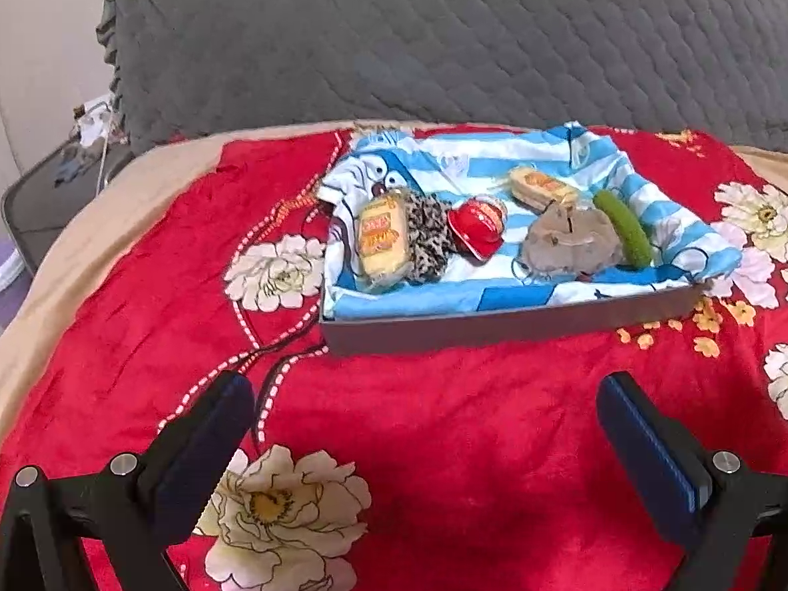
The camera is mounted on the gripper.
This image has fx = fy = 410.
Input: If the beige pouch and the leopard-print scrunchie swapped places, on which side of the leopard-print scrunchie would the beige pouch then be in the image, left or right?
Output: left
Input: To widen the gap between the beige pouch and the leopard-print scrunchie, which way in the picture should the beige pouch be slid, right or left?
Output: right
